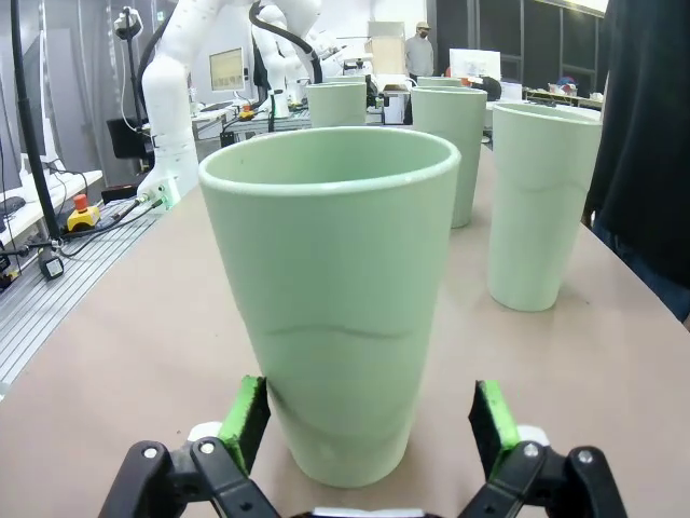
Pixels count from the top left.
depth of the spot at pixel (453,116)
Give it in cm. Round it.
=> 37cm
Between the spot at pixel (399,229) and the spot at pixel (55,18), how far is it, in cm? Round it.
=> 472cm
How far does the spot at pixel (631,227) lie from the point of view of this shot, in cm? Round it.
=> 45cm
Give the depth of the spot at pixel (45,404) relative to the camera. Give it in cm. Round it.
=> 23cm
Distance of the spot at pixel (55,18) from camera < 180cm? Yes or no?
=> No
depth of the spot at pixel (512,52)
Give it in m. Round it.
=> 4.87m
